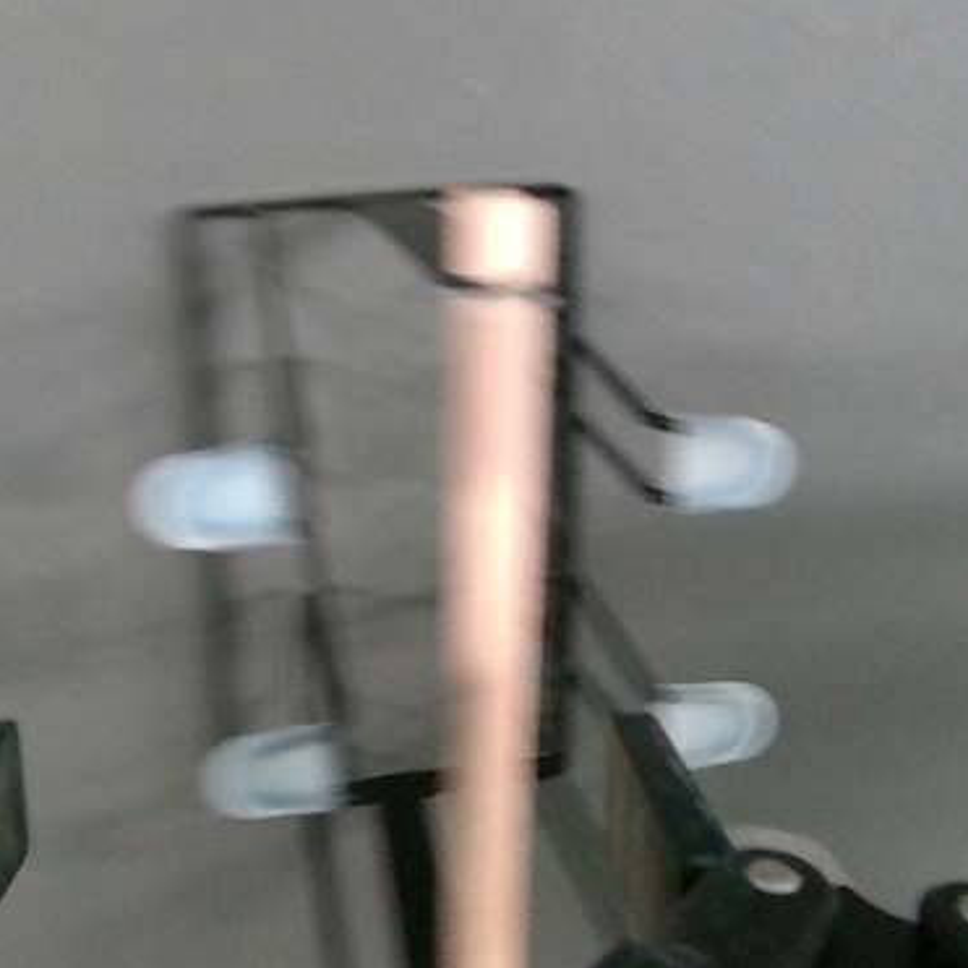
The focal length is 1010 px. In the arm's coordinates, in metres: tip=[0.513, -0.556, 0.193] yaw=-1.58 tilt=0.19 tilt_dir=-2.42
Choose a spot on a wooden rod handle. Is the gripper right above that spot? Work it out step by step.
Wooden rod handle: pixel (494, 627)
Going straight down, the gripper lands at: (280, 452)
Gap right in the picture ≈ 0.039 m
Gap up in the picture ≈ 0.005 m (measured parallel to the ground, though from here the point appears below the landing spot)
Picture right, in the arm's axes = (cos(yaw), sin(yaw)) = (cos(-1.58), sin(-1.58)) = (-0.009, -1.000)
Picture up, in the arm's axes = (-sin(yaw), cos(yaw)) = (1.000, -0.009)
Move = gap right × picture right + gap up × picture up = 0.039 × (-0.009, -1.000) + 0.005 × (1.000, -0.009) = (0.005, -0.039) m
Goal = tip + move = (0.513, -0.556) + (0.005, -0.039) = (0.518, -0.595) m
Length of the move = √(0.005² + (-0.039)²) = 0.039 m
Lined up (within 0.02 m)? 0.039 ≥ 0.02, so no
